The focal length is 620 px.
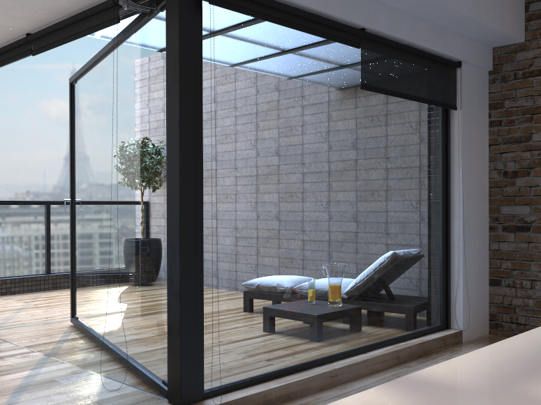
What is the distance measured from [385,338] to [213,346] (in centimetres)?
156

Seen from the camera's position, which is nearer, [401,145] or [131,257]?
[131,257]

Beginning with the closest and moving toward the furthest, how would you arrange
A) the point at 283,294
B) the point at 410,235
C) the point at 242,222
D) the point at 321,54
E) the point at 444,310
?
1. the point at 242,222
2. the point at 283,294
3. the point at 321,54
4. the point at 410,235
5. the point at 444,310

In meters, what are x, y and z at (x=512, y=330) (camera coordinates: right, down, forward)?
(1.92, 1.02, 4.95)

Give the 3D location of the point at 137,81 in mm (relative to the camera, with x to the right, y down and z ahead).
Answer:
(-771, -698, 3575)

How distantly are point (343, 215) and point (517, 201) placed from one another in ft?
5.95

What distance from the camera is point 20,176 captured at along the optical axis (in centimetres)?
4038

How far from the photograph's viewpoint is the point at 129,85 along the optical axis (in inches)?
146

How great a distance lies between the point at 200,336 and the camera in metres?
3.01

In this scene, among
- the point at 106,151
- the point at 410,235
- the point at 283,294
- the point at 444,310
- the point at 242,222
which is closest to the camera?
the point at 242,222

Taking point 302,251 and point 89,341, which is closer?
point 302,251

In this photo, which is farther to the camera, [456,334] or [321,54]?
[456,334]

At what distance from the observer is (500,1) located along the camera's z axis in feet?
15.0

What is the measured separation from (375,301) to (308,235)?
2.73 ft

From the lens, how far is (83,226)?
15.8 feet

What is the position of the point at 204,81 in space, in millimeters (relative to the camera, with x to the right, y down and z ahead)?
(-331, -601, 3085)

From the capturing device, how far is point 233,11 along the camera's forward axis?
323cm

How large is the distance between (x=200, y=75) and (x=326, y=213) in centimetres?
122

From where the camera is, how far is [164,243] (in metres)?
3.17

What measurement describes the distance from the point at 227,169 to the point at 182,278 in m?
0.63

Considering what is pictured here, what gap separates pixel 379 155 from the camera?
4191 millimetres

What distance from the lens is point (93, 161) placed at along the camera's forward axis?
450 cm

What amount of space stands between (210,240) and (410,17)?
7.13ft
